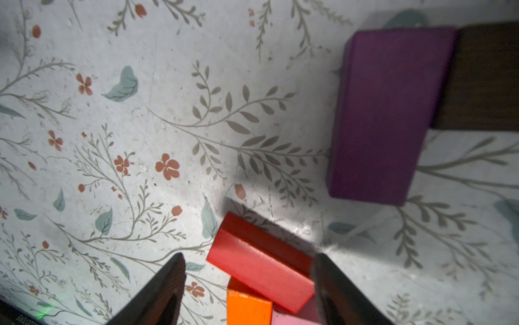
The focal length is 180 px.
| the orange block at (249, 308) vert. offset from the gripper axis, wrist cam | 0.039 m down |
| fingertip move to the purple block at (387, 112) (L/R, U/D, F/B) | 0.047 m right, then 0.073 m up, then 0.002 m forward |
| depth at the red block at (261, 270) | 0.101 m |
| jaw alignment to the red block at (261, 270) | 0.004 m right, then 0.008 m down |
